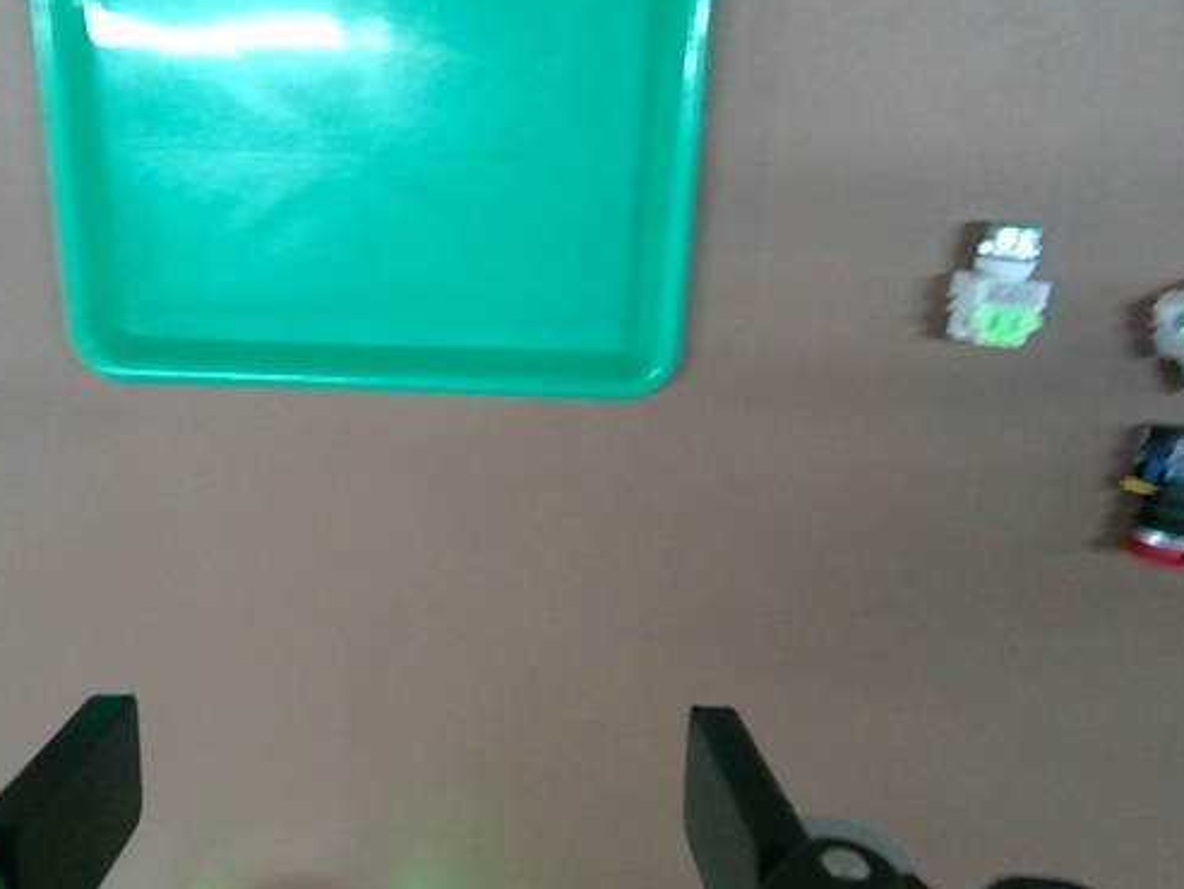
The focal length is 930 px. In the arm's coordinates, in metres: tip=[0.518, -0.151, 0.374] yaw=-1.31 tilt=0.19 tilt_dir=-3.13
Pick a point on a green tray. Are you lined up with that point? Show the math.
Green tray: pixel (378, 130)
Spot straight below the gripper: (485, 337)
Gap right in the image ≈ -0.057 m
Gap up in the image ≈ 0.113 m
Image right, in the arm's axes = (cos(yaw), sin(yaw)) = (cos(-1.31), sin(-1.31)) = (0.258, -0.966)
Image up, in the arm's axes = (-sin(yaw), cos(yaw)) = (0.966, 0.258)
Move = gap right · image right + gap up · image up = -0.057 · (0.258, -0.966) + 0.113 · (0.966, 0.258) = (0.094, 0.084) m
Target = tip + move = (0.518, -0.151) + (0.094, 0.084) = (0.612, -0.067) m
Distance to move = √(0.094² + 0.084²) = 0.126 m
Lined up (within 0.02 m)? 0.126 ≥ 0.02, so no
